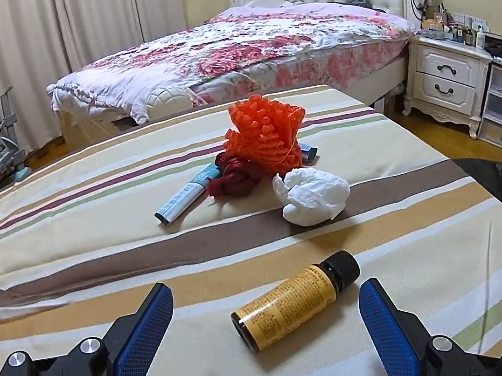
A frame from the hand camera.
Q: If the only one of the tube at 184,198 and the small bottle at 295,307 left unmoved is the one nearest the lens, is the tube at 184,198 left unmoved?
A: No
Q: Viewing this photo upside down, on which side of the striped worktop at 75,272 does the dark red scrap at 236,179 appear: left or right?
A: Left
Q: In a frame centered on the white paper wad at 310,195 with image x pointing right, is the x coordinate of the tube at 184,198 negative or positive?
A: Negative
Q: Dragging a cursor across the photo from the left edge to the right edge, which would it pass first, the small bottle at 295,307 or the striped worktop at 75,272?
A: The striped worktop
